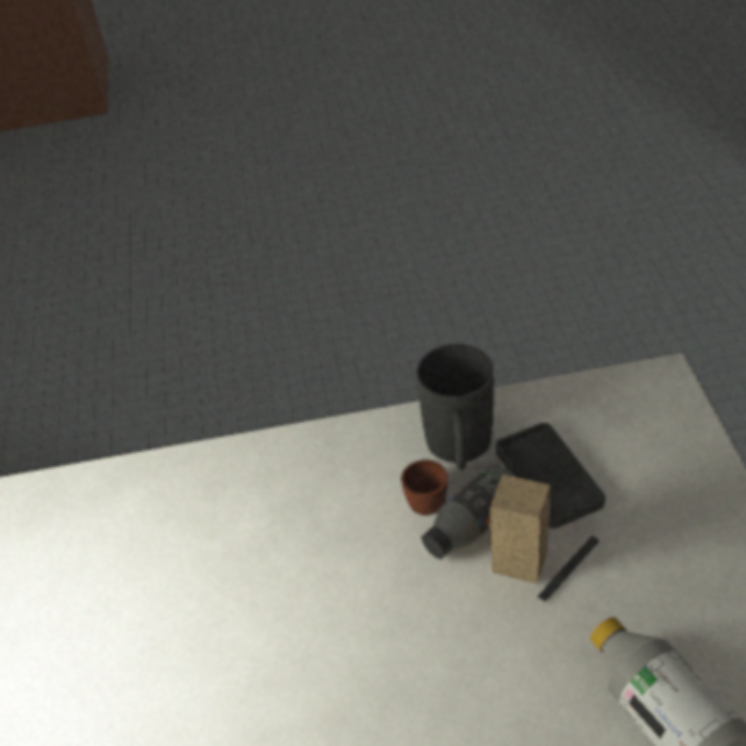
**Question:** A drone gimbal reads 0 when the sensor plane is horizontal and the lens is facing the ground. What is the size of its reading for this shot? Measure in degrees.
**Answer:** roughly 46°

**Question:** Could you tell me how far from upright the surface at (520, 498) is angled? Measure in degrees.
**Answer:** roughly 90°

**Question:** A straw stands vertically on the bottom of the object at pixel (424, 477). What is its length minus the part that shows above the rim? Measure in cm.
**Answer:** roughly 3.5 centimeters

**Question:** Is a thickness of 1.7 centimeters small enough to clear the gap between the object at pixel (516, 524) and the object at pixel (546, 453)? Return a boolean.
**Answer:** true

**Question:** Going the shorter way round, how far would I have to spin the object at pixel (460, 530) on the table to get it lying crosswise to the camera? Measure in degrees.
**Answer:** roughly 44°

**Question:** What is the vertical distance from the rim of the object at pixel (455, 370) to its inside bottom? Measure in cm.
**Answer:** roughly 9.4 centimeters

